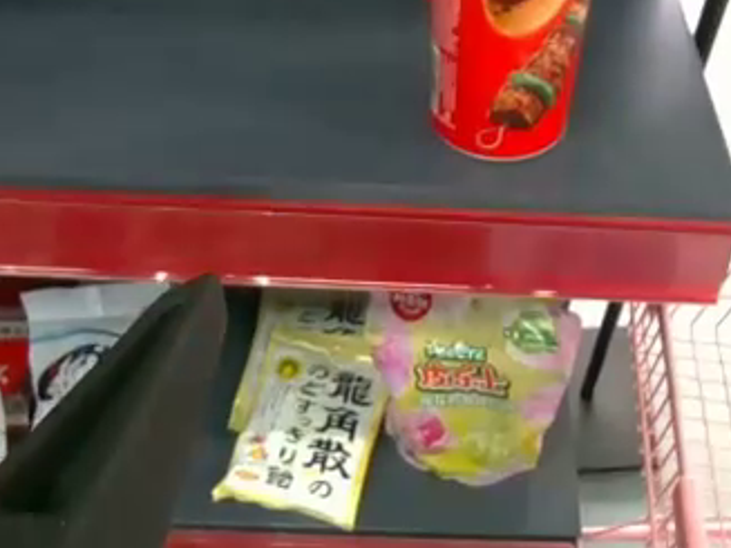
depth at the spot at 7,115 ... 375 millimeters
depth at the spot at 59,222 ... 345 millimeters
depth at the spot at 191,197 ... 336 millimeters
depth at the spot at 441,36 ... 312 millimeters
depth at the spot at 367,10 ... 440 millimeters
